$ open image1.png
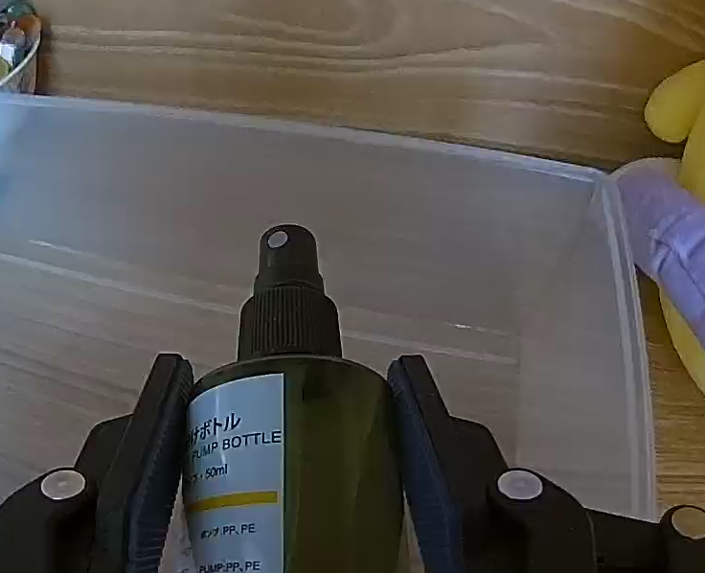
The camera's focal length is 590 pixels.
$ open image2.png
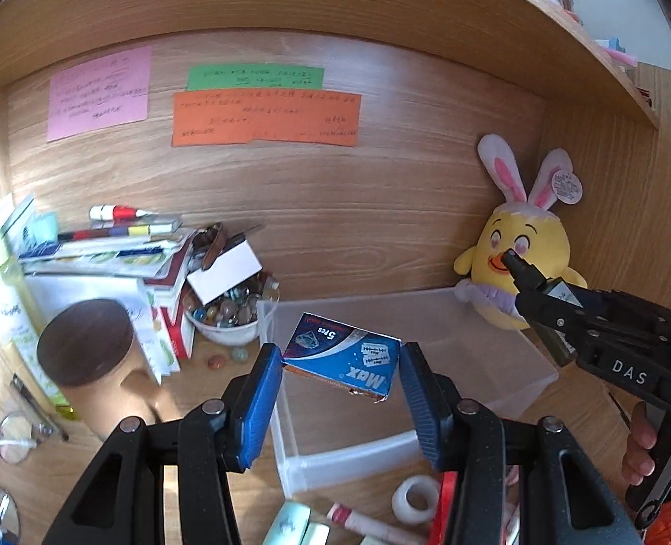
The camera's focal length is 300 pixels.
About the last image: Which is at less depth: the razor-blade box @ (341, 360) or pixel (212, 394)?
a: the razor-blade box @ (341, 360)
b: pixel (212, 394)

a

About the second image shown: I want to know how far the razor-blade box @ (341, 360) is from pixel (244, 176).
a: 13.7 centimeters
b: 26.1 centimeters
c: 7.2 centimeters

b

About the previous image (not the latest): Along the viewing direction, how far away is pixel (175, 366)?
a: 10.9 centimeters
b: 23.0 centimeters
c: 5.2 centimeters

a

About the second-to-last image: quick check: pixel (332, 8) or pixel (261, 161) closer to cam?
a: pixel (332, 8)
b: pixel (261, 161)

b

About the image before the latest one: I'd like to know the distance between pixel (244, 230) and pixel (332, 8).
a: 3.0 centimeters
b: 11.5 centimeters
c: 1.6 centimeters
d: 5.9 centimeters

b

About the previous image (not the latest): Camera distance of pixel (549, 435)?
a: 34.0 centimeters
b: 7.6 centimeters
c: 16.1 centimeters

c

